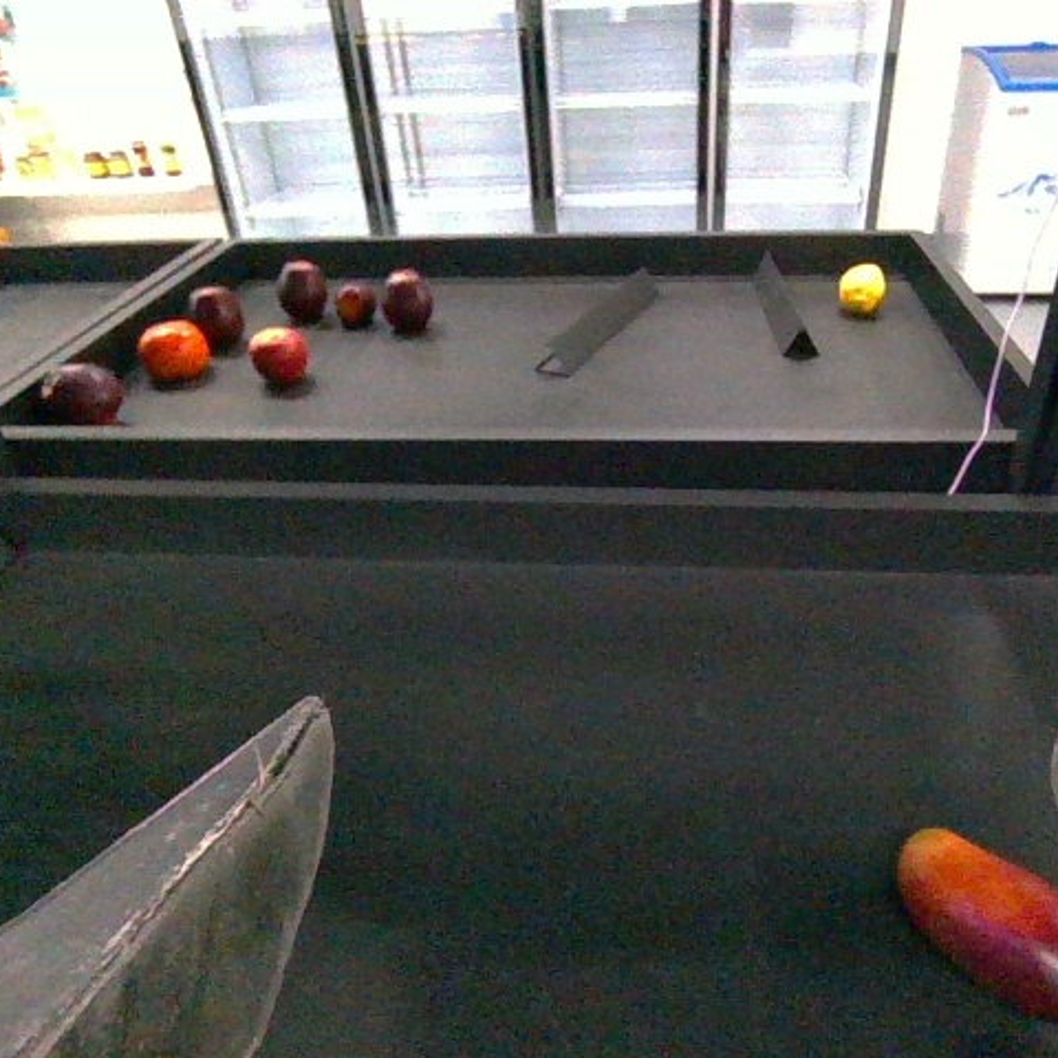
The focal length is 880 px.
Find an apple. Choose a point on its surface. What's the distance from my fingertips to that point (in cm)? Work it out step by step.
Where the fingertips would meet: at (688, 736), depth ≈ 10.0 cm
Apple: at (281, 358), depth ≈ 115.3 cm
Ahead = object depth - fingertip depth = 115.3 - 10.0 = 105.3 cm
Right of the fingertips ≈ -45.5 cm
Down from the fingertips ≈ -26.2 cm
Total distance = √(ahead² + right² + down²) = √(105.3² + (-45.5)² + (-26.2)²) = 117.7 cm
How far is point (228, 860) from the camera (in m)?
0.075
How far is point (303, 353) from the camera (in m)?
1.173
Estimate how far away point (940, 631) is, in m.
0.735
